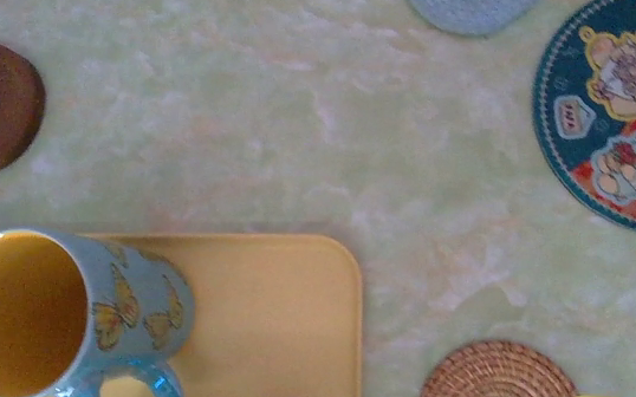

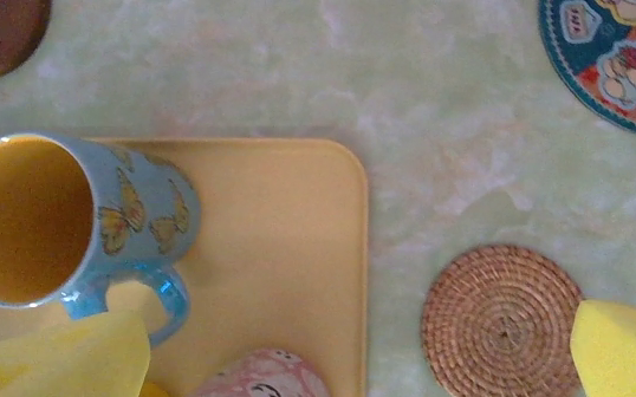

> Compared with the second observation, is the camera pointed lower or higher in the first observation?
higher
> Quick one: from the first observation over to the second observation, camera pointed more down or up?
down
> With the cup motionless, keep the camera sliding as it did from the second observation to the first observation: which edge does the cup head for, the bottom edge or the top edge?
the bottom edge
